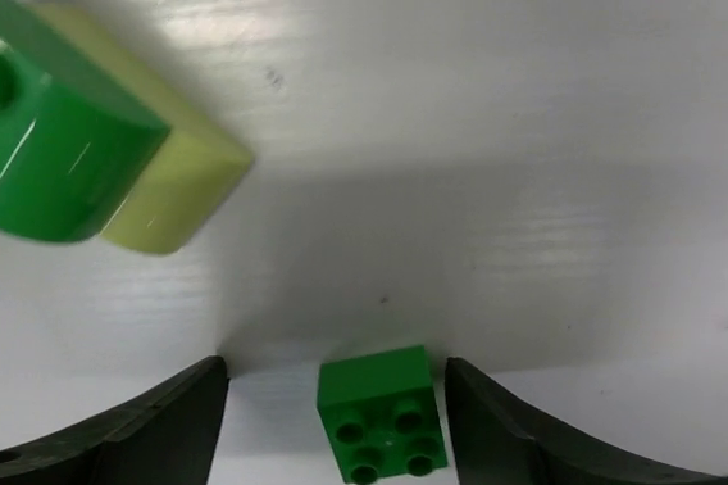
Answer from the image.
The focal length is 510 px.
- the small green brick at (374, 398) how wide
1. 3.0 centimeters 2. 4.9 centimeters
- 1
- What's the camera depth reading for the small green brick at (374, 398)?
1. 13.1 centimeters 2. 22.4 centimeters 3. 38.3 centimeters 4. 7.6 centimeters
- 1
